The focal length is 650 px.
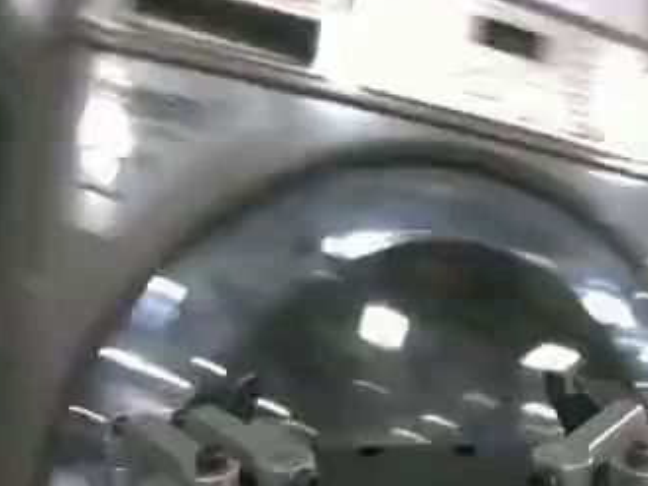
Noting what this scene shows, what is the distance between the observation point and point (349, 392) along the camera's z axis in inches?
20.23

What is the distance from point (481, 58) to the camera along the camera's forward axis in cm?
51.8

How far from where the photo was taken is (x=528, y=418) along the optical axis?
0.55 m

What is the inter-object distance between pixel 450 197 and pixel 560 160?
105mm

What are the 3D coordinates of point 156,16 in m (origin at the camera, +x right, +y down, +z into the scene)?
(-0.117, -0.159, 0.465)

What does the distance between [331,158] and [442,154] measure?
0.09 m

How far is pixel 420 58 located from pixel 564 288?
0.23 m

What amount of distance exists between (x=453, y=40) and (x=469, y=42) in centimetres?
1.4

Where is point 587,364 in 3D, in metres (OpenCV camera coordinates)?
(0.233, 0.107, 0.559)

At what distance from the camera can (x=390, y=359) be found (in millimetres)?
523

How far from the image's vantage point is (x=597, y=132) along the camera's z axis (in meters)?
0.55

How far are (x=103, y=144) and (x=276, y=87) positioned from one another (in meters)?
0.13

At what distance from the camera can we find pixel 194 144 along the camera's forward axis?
1.532ft

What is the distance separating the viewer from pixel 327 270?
1.654ft

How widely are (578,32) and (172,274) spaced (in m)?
0.39

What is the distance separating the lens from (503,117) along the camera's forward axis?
52.0cm

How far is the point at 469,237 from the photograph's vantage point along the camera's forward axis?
1.725 feet

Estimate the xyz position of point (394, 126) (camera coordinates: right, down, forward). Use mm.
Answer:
(55, -89, 496)
